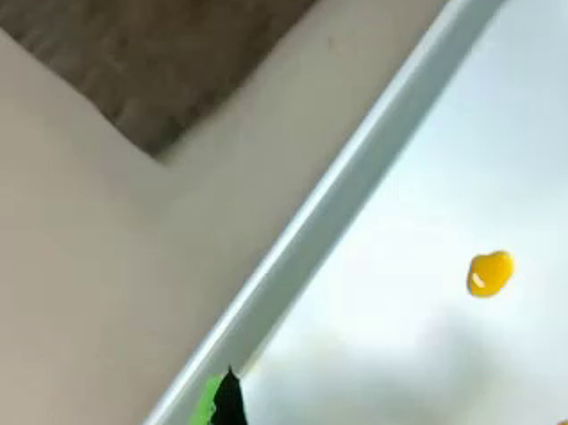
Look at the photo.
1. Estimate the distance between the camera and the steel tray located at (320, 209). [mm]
227
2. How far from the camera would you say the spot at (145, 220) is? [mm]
249
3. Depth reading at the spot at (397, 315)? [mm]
241
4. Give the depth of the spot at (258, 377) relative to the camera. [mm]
240
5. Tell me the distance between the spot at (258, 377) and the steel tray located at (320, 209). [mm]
68
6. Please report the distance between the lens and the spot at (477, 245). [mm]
244
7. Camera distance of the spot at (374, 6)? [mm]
257
